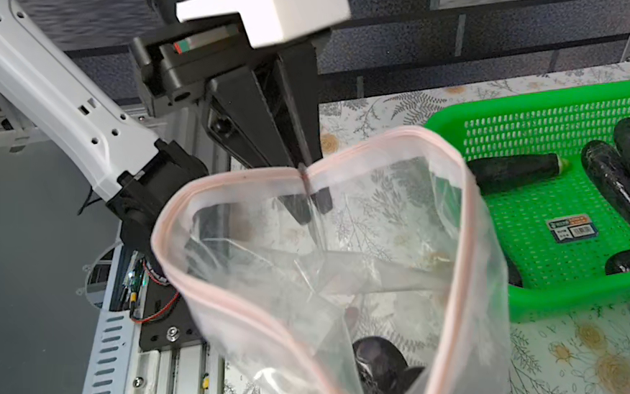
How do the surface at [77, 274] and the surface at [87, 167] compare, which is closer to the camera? surface at [87, 167]
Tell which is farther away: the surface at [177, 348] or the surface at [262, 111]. surface at [177, 348]
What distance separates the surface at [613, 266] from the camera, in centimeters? 48.0
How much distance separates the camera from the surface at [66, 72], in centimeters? 43.9
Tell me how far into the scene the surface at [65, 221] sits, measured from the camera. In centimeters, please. 64.5
